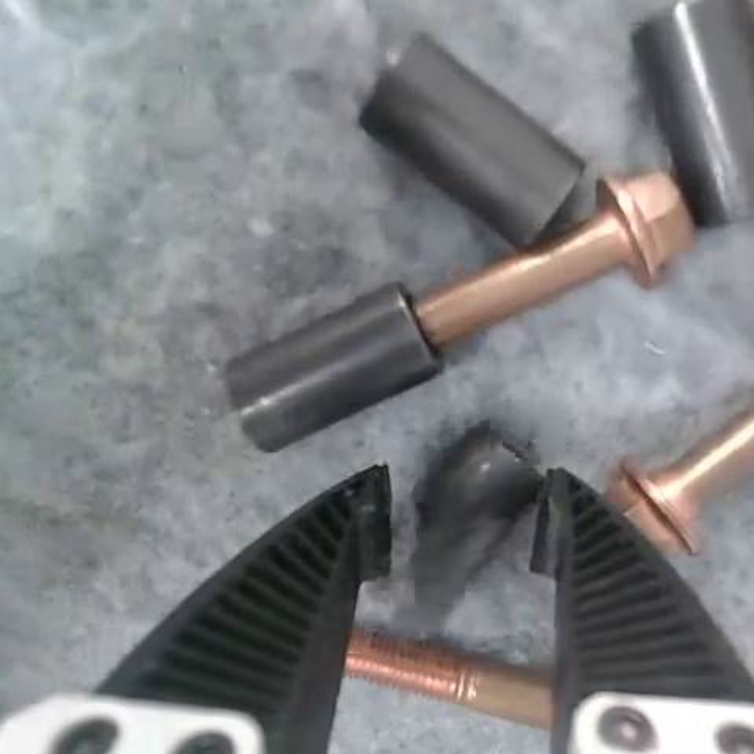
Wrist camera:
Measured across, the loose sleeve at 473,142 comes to 0.02 m.
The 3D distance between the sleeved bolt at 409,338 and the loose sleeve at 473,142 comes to 0.03 m.
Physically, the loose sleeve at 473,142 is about 0.04 m in length.
